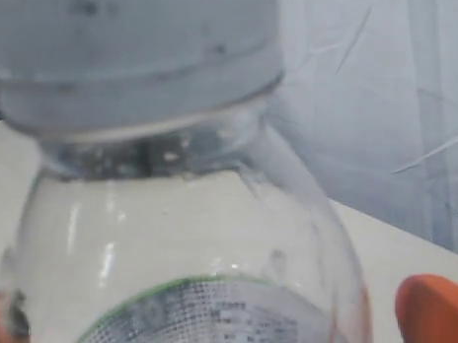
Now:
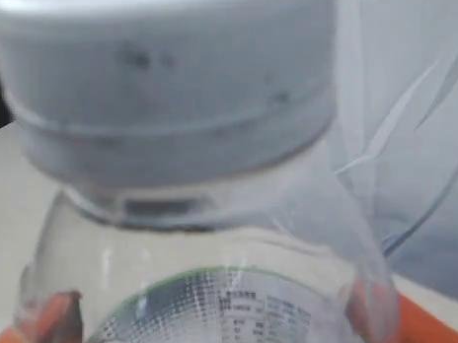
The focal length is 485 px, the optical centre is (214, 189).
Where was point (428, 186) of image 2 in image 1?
out of view
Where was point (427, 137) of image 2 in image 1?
out of view
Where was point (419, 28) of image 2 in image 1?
out of view
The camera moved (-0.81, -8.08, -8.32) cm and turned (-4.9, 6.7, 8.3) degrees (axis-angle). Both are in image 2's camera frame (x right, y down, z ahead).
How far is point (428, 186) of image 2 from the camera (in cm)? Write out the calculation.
In image 1: out of view, so can't triangulate
Depth by eye ~ 43.6 cm
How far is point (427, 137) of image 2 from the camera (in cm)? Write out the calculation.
In image 1: out of view, so can't triangulate
Depth by eye ~ 40.8 cm
